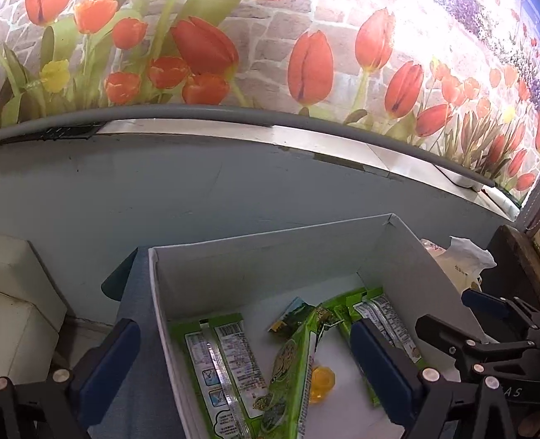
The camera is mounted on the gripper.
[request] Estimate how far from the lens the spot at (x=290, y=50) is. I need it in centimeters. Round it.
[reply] 26
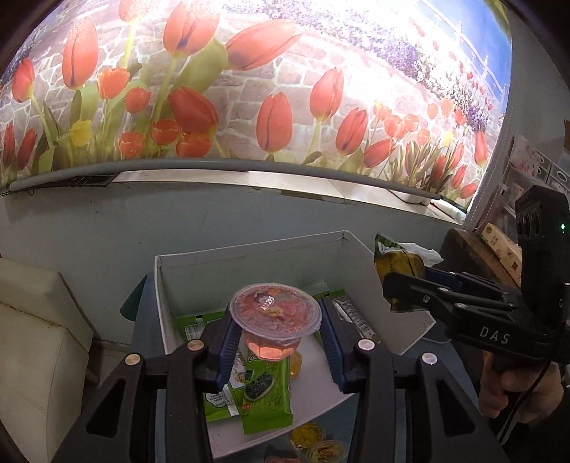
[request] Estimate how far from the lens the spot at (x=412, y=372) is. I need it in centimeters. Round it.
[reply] 6
